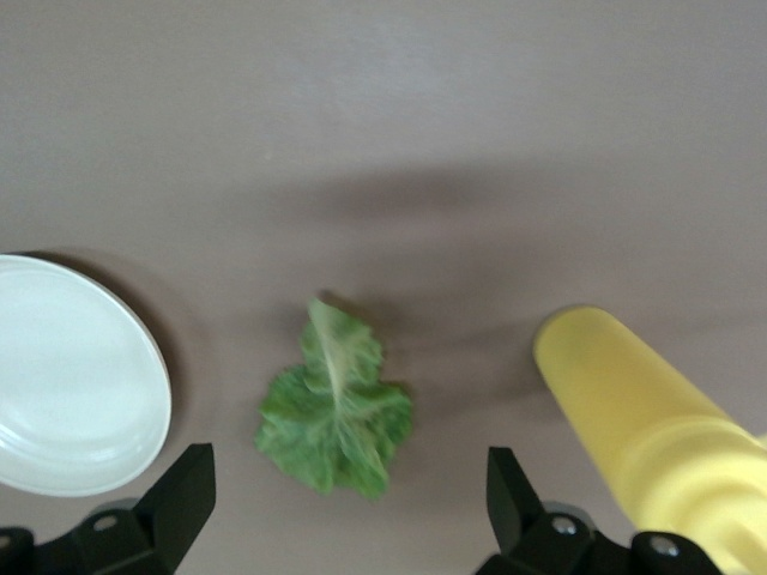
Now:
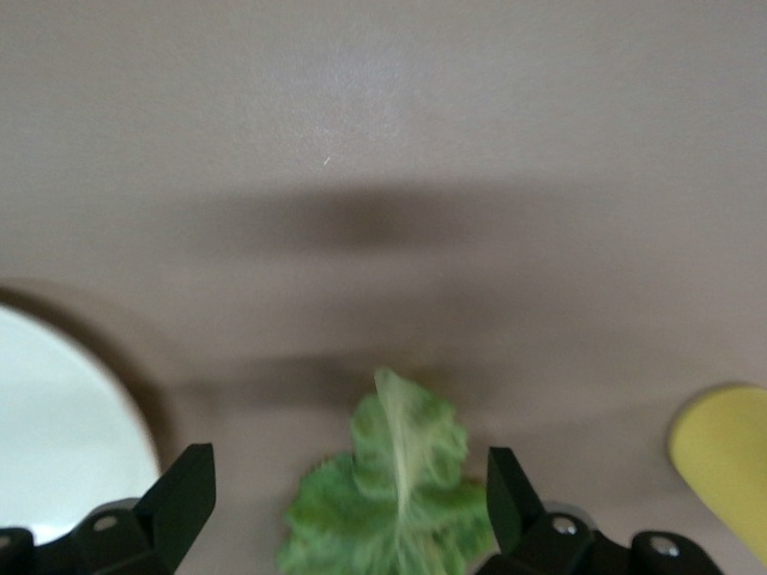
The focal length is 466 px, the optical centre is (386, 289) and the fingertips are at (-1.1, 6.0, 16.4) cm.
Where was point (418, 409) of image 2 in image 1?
[339, 326]
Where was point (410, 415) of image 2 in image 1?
[334, 330]
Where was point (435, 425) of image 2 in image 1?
[355, 339]
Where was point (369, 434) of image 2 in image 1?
[311, 348]
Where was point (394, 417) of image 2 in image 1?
[322, 332]
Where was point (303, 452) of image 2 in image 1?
[271, 365]
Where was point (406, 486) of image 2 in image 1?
[338, 383]
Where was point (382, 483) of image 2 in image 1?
[323, 382]
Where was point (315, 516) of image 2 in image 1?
[279, 410]
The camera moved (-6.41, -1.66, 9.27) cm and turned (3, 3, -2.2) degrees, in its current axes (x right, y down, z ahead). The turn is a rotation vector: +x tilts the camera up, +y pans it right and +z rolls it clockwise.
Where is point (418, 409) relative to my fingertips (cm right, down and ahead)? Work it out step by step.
In image 1: (339, 326)
Lens distortion: small
Corrected for the turn = (339, 326) rotated by (-3, -3, 2.2) degrees = (312, 349)
Parallax in x = 312 - 418 = -106 px
Pixels from centre = 312 - 386 = -74 px
Depth = (focal length * move right - pixels from centre * move ahead) / parallax = (466 * (-6.41) - (-74) * 9.27) / (-106) = (-2987.06 - (-685.98)) / (-106) = -2301.08 / (-106) = 21.7 cm
Right of the camera = (x - centre x) * depth / focal length = (418 - 386) * 21.7 / 466 = 1.5 cm
Down from the camera = (y - centre y) * depth / focal length = (409 - 289) * 21.7 / 466 = 5.6 cm
From the fingertips = (right, down, depth) - fingertips = (1.5, 5.6, 21.7) - (-1.1, 6.0, 16.4) = (2.6, -0.4, 5.3) cm
Between the fingers? no
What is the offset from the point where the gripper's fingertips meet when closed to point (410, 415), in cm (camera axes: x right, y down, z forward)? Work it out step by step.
In image 1: (334, 330)
Lens distortion: small
Corrected for the turn = (334, 330) rotated by (-3, -3, 2.2) degrees = (307, 353)
Parallax in x = 307 - 410 = -103 px
Pixels from centre = 307 - 386 = -79 px
Depth = (focal length * move right - pixels from centre * move ahead) / parallax = (466 * (-6.41) - (-79) * 9.27) / (-103) = (-2987.06 - (-732.33)) / (-103) = -2254.73 / (-103) = 21.9 cm
Right of the camera = (x - centre x) * depth / focal length = (410 - 386) * 21.9 / 466 = 1.1 cm
Down from the camera = (y - centre y) * depth / focal length = (415 - 289) * 21.9 / 466 = 5.9 cm
From the fingertips = (right, down, depth) - fingertips = (1.1, 5.9, 21.9) - (-1.1, 6.0, 16.4) = (2.2, -0.1, 5.5) cm
Between the fingers? no
